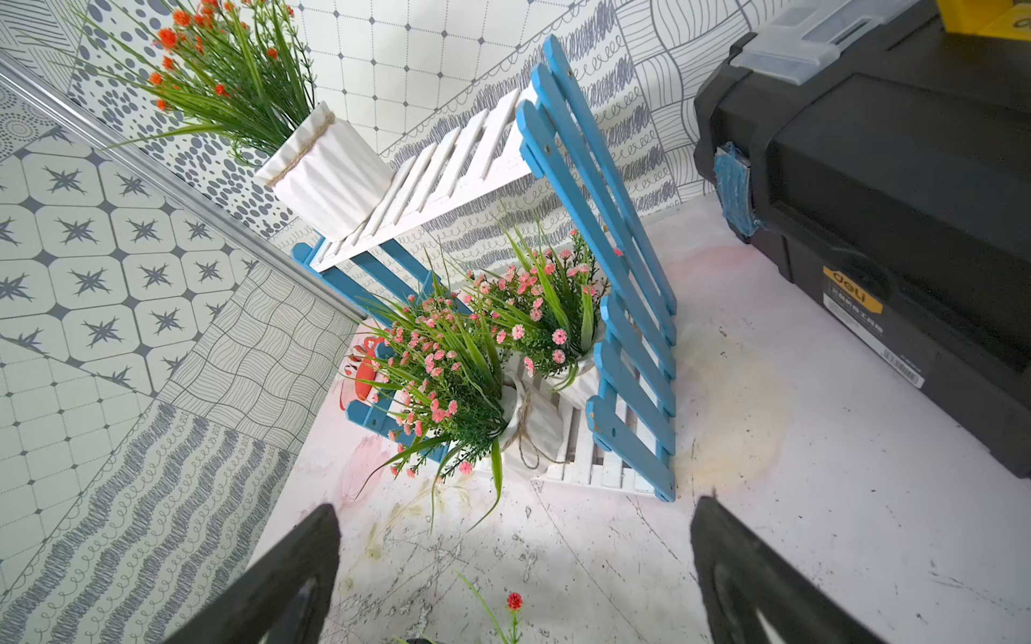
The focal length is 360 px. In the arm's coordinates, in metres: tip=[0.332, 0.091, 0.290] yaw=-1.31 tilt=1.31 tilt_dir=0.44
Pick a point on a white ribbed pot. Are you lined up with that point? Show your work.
White ribbed pot: pixel (334, 184)
Going straight down, the gripper lands at: (725, 641)
Gap right in the picture ≈ -0.148 m
Gap up in the picture ≈ 0.256 m
Picture right, in the arm's axes = (cos(yaw), sin(yaw)) = (cos(-1.31), sin(-1.31)) = (0.258, -0.966)
Picture up, in the arm's axes = (-sin(yaw), cos(yaw)) = (0.966, 0.258)
Move = gap right · picture right + gap up · picture up = -0.148 · (0.258, -0.966) + 0.256 · (0.966, 0.258) = (0.209, 0.209) m
Goal = tip + move = (0.332, 0.091) + (0.209, 0.209) = (0.541, 0.300) m
Distance to move = √(0.209² + 0.209²) = 0.296 m
Lined up (within 0.02 m)? 0.296 ≥ 0.02, so no
